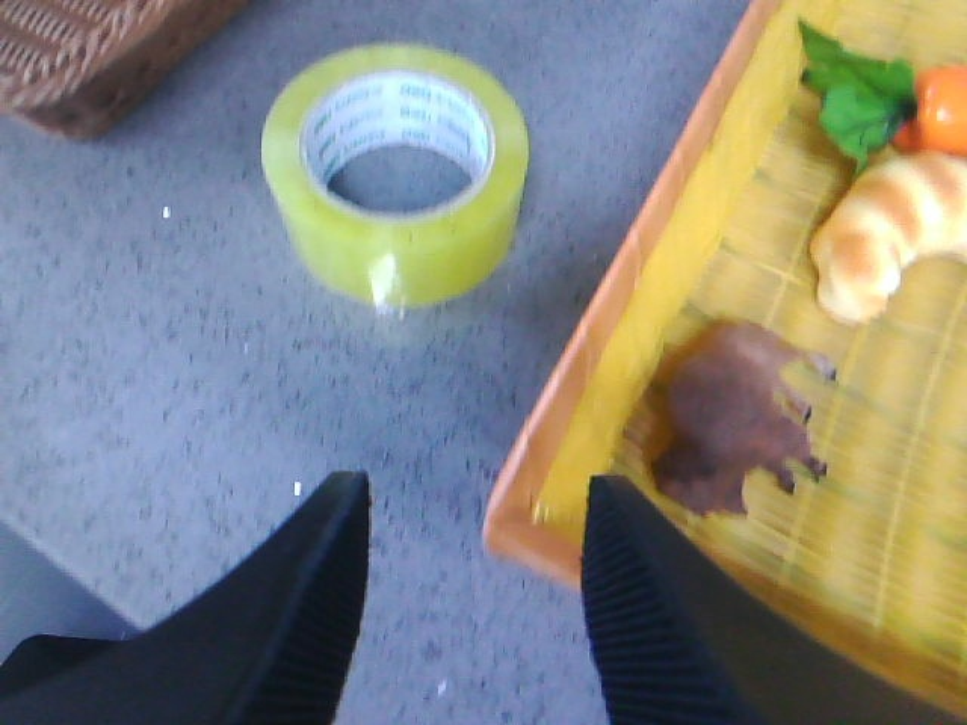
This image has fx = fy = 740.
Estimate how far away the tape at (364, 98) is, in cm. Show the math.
Actual span ≈ 11.9 cm
Opposite edges: (395, 44), (395, 305)
Apparent span = 305 - 44 = 261 px
Depth = focal length * actual span / apparent span = 740 * 11.9 / 261 = 33.7 cm
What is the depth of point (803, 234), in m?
0.345
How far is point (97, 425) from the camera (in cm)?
30.2
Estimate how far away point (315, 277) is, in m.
0.336
